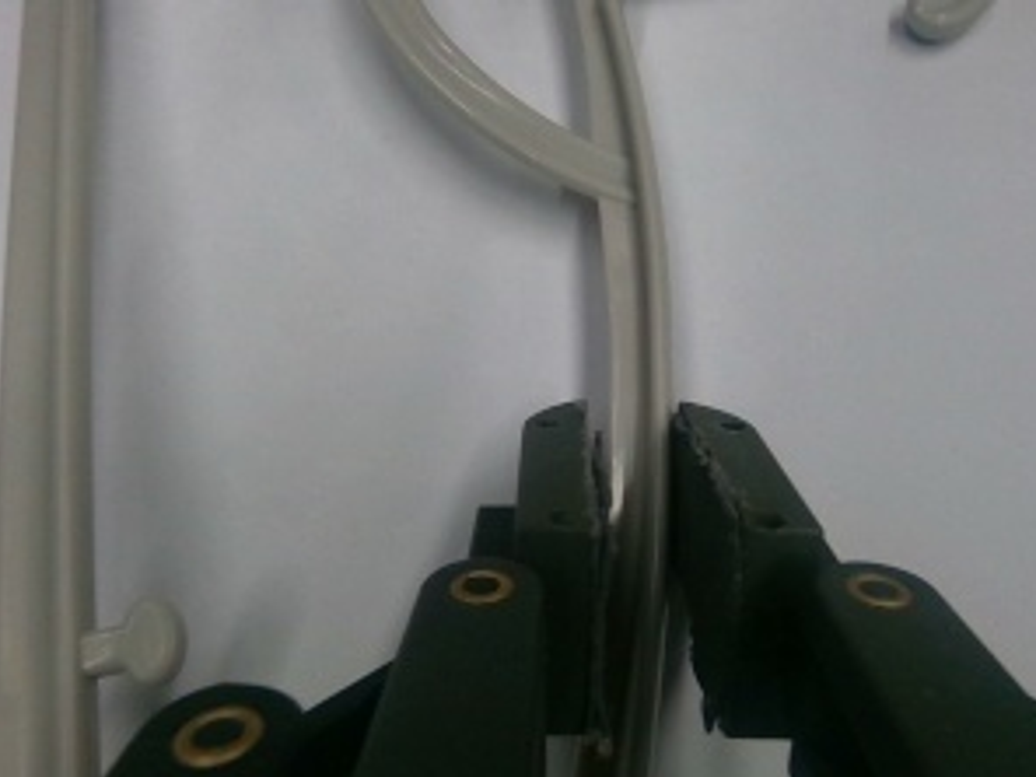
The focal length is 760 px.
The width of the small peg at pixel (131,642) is 10 mm.
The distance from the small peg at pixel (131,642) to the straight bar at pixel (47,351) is 38 mm.
